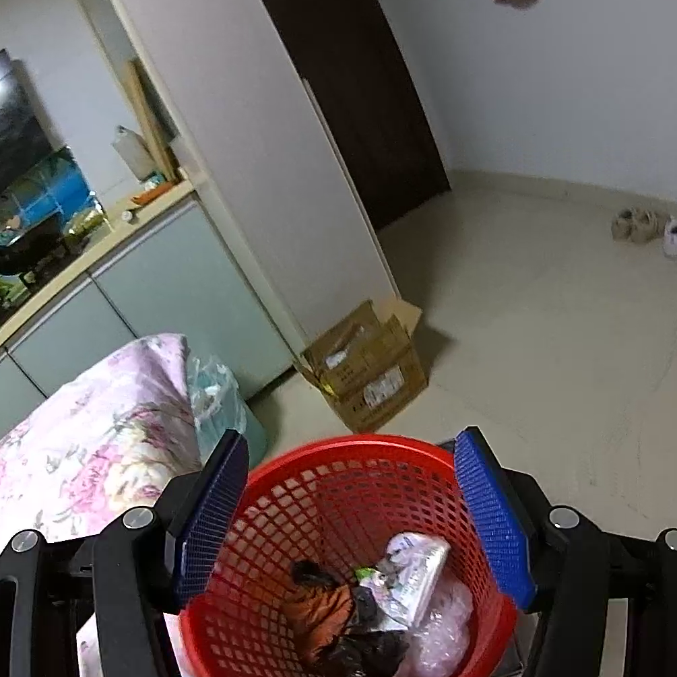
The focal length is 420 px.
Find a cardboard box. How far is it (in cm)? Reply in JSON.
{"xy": [364, 366], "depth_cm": 105.2}
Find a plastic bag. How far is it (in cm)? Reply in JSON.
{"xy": [436, 642], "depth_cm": 23.9}
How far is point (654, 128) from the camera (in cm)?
109.5
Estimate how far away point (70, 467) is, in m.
0.352
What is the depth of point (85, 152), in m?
1.253
